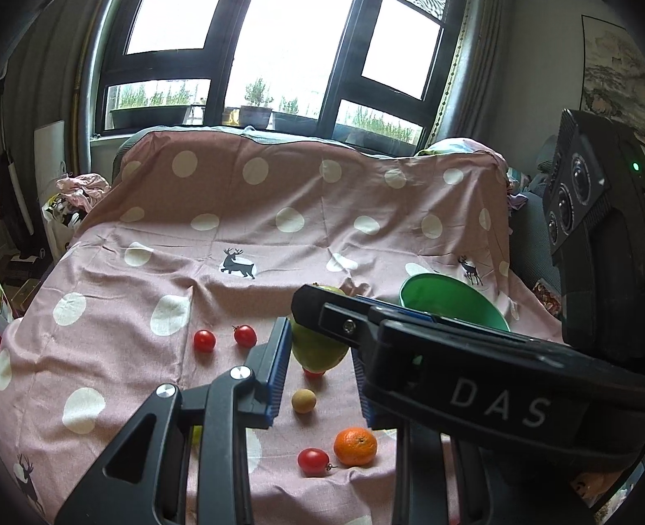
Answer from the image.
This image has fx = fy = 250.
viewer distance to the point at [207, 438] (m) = 0.046
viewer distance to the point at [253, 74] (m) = 0.979
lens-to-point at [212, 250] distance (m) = 0.451
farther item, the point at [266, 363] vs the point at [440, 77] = point at [440, 77]
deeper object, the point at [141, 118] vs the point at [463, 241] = point at [141, 118]
